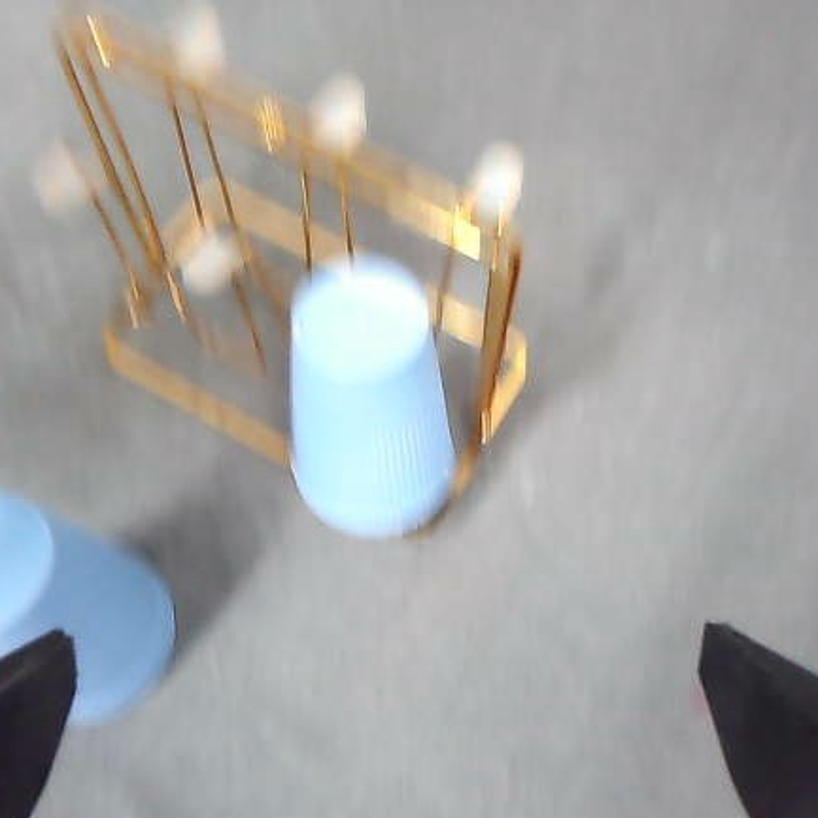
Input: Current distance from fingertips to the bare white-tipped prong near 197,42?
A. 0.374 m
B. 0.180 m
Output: A.
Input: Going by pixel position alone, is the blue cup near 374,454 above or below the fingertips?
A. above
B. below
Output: A.
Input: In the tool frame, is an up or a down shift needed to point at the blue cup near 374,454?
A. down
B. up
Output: A.
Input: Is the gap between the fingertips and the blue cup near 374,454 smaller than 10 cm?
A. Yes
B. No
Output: B.
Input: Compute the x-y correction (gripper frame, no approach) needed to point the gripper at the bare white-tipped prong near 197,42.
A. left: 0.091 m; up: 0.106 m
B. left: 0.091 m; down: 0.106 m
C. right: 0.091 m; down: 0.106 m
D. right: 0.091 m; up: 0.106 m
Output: A.
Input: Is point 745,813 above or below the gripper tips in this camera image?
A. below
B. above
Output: A.
